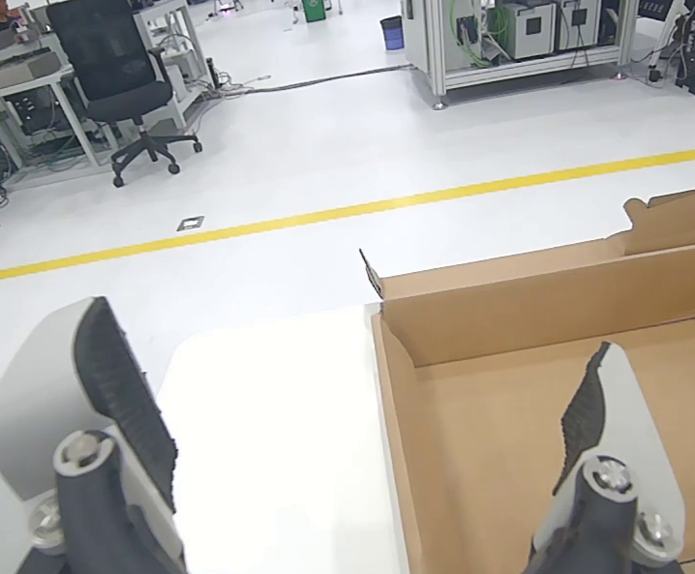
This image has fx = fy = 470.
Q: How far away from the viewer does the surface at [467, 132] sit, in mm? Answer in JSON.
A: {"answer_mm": 2593}
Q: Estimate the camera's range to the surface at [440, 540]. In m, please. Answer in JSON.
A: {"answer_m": 0.240}
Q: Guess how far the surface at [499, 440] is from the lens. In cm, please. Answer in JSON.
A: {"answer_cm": 32.5}
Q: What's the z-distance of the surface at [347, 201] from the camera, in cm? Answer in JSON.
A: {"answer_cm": 221.9}
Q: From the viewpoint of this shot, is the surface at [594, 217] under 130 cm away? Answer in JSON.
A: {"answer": false}
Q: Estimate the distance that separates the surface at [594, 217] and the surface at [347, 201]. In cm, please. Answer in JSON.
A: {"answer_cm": 106.0}
